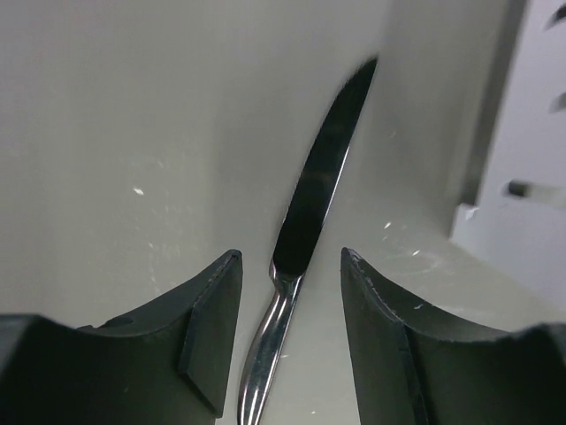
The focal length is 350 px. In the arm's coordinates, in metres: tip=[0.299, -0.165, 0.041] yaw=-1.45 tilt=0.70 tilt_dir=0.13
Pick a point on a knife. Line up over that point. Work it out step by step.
Knife: pixel (315, 189)
Going straight down, the gripper lands at: (291, 239)
Error right in the image ~ 0.013 m
Error up in the image ~ 0.026 m
Image right, in the arm's axes = (cos(yaw), sin(yaw)) = (cos(-1.45), sin(-1.45)) = (0.121, -0.993)
Image up, in the arm's axes = (-sin(yaw), cos(yaw)) = (0.993, 0.121)
Move = error right * image right + error up * image up = 0.013 * (0.121, -0.993) + 0.026 * (0.993, 0.121) = (0.027, -0.010) m
Goal = tip + move = (0.299, -0.165) + (0.027, -0.010) = (0.326, -0.175) m
Distance to move = sqrt(0.027**2 + (-0.010)**2) = 0.029 m
Lined up before moving (within 0.02 m)? 0.029 >= 0.02, so no
